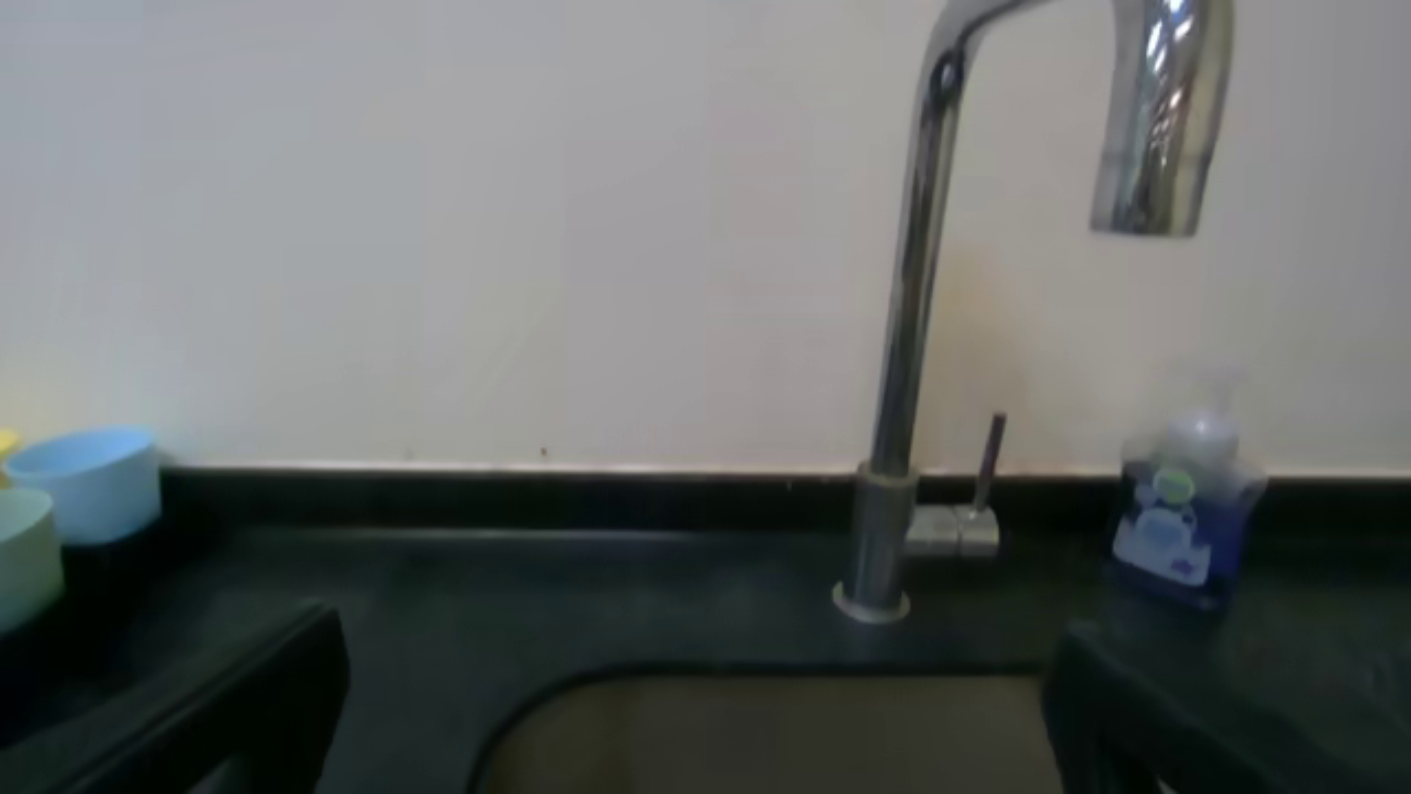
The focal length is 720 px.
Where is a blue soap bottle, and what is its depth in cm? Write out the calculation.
Pixel: (1193, 488)
Opposite edges: (1155, 592), (1218, 388)
Size in the image = √((1218 - 1155)² + (592 - 388)²) = 214 px
Physical size ≈ 13.9 cm
Distance from the camera = focal length × physical size / size in the image = 720 × 13.9 / 214 = 46.8 cm
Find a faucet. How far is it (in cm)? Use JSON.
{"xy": [1182, 89], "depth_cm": 17.6}
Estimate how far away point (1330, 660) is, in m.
0.42
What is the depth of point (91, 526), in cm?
44.3
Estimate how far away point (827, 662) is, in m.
0.41
